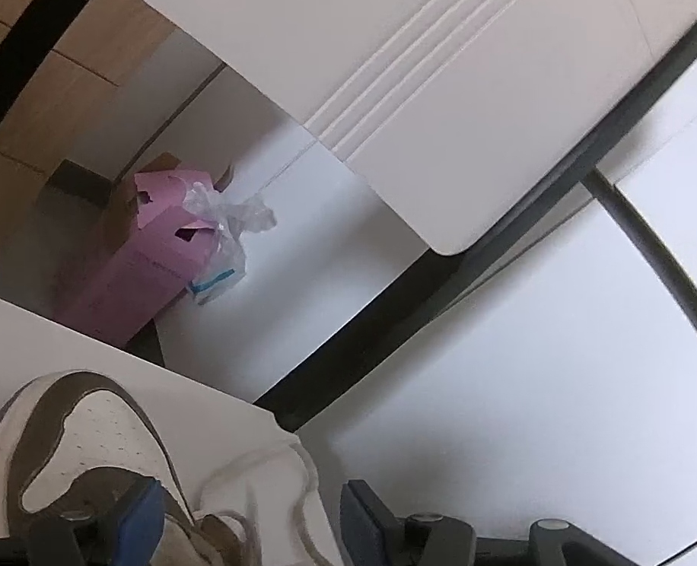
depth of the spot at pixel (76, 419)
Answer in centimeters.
20.8
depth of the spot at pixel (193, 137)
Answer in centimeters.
106.0
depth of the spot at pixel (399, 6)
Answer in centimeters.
27.9
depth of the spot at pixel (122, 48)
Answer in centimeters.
54.6
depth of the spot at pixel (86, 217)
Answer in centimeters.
110.1
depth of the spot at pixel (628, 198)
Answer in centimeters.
57.6
